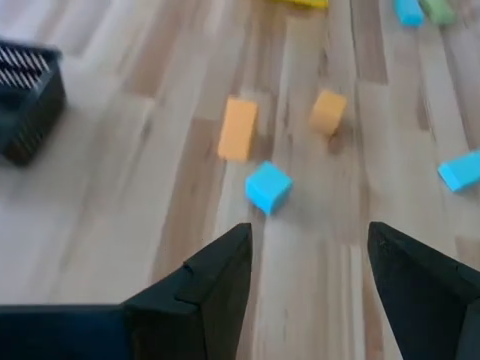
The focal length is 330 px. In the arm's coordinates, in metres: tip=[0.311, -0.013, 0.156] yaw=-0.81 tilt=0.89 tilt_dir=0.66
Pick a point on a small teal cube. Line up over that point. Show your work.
Small teal cube: at (268, 183)
Going straight down, the gripper lands at: (272, 317)
Error right in the image ≈ -0.010 m
Error up in the image ≈ 0.102 m
Image right, in the arm's axes = (cos(yaw), sin(yaw)) = (cos(-0.81), sin(-0.81)) = (0.689, -0.724)
Image up, in the arm's axes = (-sin(yaw), cos(yaw)) = (0.724, 0.689)
Move = error right × image right + error up × image up = -0.010 × (0.689, -0.724) + 0.102 × (0.724, 0.689) = (0.067, 0.078) m
New position = tip + move = (0.311, -0.013) + (0.067, 0.078) = (0.378, 0.065) m
Length of the move = √(0.067² + 0.078²) = 0.103 m
Lined up to begin with (within 0.02 m)? 0.103 ≥ 0.02, so no
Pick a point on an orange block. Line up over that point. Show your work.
Orange block: at (241, 110)
Going straight down, the gripper lands at: (272, 317)
Error right in the image ≈ -0.037 m
Error up in the image ≈ 0.172 m
Image right, in the arm's axes = (cos(yaw), sin(yaw)) = (cos(-0.81), sin(-0.81)) = (0.689, -0.724)
Image up, in the arm's axes = (-sin(yaw), cos(yaw)) = (0.724, 0.689)
Move = error right × image right + error up × image up = -0.037 × (0.689, -0.724) + 0.172 × (0.724, 0.689) = (0.099, 0.145) m
New position = tip + move = (0.311, -0.013) + (0.099, 0.145) = (0.410, 0.132) m
Length of the move = √(0.099² + 0.145²) = 0.176 m
Lined up to begin with (within 0.02 m)? 0.176 ≥ 0.02, so no
